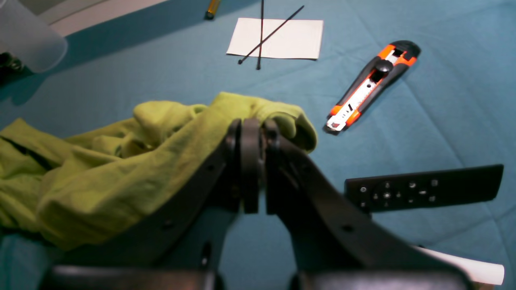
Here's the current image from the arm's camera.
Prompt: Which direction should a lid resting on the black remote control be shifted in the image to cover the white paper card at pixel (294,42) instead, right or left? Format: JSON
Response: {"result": "left"}

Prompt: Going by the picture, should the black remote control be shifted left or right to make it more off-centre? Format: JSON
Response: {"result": "right"}

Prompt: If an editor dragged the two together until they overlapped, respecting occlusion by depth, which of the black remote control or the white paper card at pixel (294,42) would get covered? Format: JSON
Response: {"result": "the white paper card"}

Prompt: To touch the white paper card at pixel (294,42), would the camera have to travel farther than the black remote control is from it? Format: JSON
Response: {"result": "yes"}

